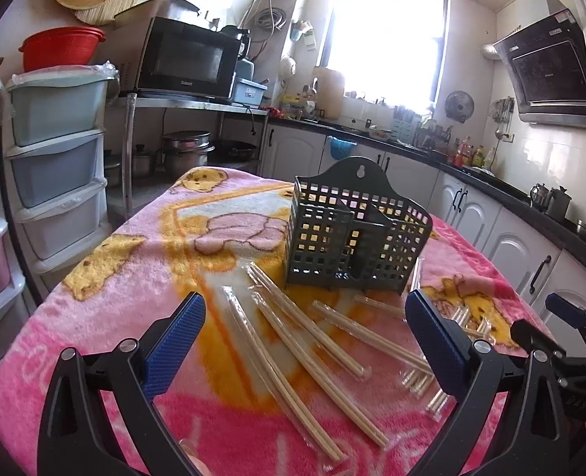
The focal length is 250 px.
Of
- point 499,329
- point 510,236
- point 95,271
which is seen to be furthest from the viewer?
point 510,236

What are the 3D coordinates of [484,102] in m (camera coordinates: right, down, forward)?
(1.760, -1.240, 1.470)

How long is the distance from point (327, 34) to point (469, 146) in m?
1.644

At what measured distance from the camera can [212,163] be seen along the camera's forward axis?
1.278 meters

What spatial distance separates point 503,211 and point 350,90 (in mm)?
1756

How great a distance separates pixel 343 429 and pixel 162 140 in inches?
44.97

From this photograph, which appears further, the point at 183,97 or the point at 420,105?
the point at 420,105

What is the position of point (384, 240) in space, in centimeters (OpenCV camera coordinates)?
(11.0, 0.3, 28.0)

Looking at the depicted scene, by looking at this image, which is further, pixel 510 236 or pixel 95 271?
pixel 510 236

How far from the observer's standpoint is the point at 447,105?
5.313 feet

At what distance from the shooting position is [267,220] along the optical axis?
46.1cm

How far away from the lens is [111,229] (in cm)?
65.2

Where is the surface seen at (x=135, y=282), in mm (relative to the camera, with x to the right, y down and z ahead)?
(-187, 54, 246)

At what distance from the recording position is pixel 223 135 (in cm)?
170.5

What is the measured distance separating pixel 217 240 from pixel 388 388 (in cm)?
29.2

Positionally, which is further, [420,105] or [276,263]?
[420,105]

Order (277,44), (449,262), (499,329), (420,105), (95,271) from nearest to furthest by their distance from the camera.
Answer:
1. (95,271)
2. (499,329)
3. (449,262)
4. (277,44)
5. (420,105)

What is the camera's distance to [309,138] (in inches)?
61.87

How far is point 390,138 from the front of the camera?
1845mm

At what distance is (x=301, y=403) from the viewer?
0.542 feet

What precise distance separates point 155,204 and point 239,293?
296mm

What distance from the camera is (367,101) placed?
1.857m

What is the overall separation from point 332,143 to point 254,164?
0.537 m
